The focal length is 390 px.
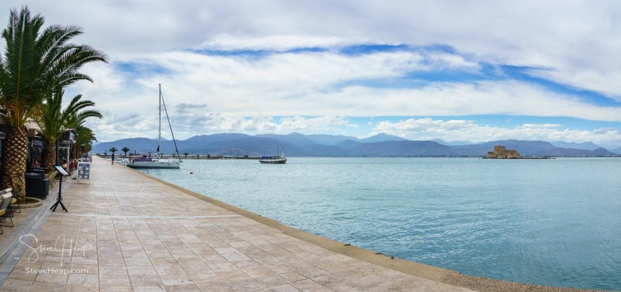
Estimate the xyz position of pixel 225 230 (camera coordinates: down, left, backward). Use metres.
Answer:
(2.01, 2.02, -9.33)

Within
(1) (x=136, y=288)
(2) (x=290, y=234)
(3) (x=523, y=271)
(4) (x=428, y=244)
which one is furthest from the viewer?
(4) (x=428, y=244)

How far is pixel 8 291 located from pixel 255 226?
5760mm

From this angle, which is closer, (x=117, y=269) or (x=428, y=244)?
(x=117, y=269)

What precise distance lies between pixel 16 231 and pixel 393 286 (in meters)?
7.36

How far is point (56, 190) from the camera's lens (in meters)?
15.8

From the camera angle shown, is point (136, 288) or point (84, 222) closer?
point (136, 288)

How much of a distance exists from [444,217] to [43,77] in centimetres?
1879

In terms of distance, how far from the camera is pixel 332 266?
654 centimetres

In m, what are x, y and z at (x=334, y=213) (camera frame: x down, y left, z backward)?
(3.77, -1.34, -21.86)

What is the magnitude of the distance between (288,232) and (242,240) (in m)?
1.40

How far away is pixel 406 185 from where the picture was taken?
44.7 meters

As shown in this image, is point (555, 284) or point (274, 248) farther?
point (555, 284)

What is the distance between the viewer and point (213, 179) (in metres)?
52.1

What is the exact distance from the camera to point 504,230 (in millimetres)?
18000

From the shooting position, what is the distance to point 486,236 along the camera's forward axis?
1617cm

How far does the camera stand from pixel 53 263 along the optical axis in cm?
609

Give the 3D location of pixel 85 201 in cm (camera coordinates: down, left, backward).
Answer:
(193, 785, -1365)

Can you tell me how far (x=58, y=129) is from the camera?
22.5 m

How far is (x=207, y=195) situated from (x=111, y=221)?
21120 mm

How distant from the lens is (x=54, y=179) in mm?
19844

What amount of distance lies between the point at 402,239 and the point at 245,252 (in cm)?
903

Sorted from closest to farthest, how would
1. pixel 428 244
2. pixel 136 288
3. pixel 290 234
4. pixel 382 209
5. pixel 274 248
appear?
pixel 136 288
pixel 274 248
pixel 290 234
pixel 428 244
pixel 382 209
